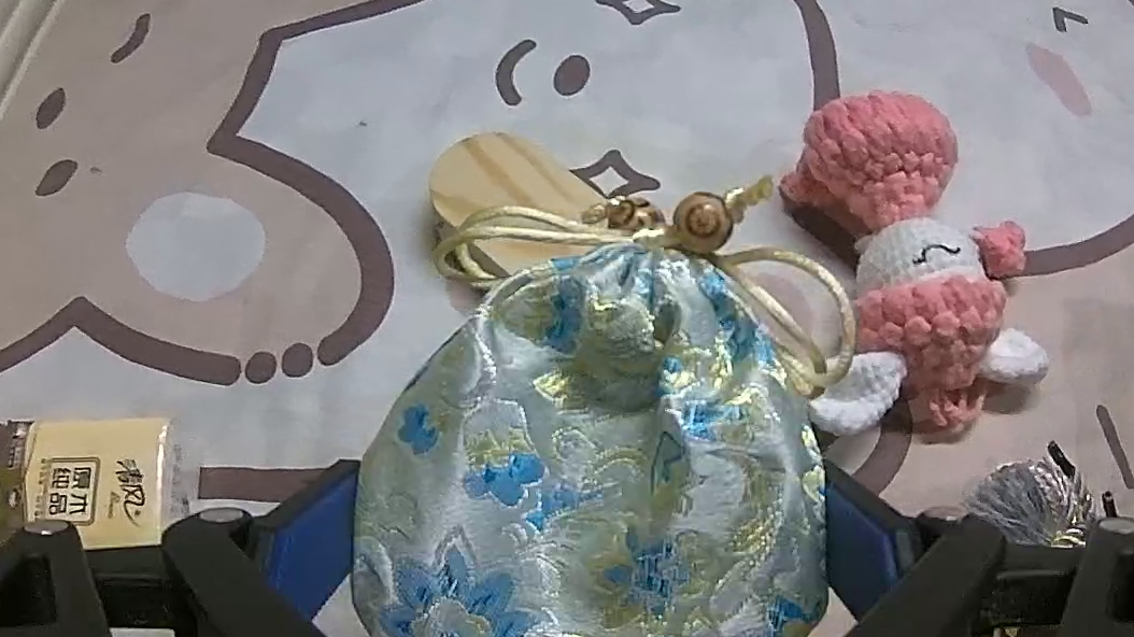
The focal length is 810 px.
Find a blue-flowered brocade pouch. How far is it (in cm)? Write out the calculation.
Location: (595, 490)
Edges: (361, 465), (823, 472)
Apparent span = sqrt((823 - 361)^2 + (472 - 465)^2) = 462 px
Real span: about 8.0 cm
Distance from the camera = focal length * real span / apparent span = 810 * 8.0 / 462 = 14.0 cm
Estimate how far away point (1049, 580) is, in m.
0.084
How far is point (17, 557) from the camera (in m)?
0.077
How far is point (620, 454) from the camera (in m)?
0.130
